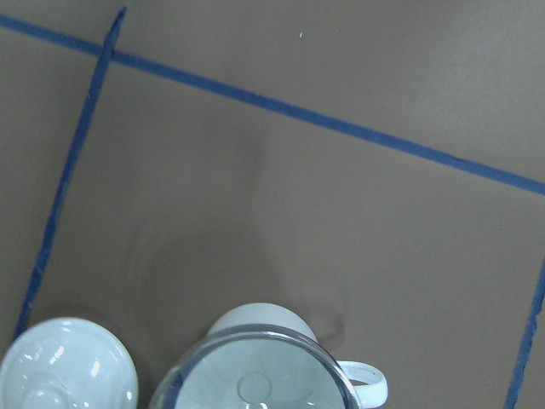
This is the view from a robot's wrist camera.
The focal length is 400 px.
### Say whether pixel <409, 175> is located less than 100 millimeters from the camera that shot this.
Nope

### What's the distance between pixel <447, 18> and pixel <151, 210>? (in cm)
29.3 centimeters

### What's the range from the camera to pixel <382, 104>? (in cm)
32.7 centimeters

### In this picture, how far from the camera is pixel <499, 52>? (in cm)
32.9 centimeters

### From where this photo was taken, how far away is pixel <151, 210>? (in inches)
12.7 inches

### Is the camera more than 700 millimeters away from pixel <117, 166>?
Nope

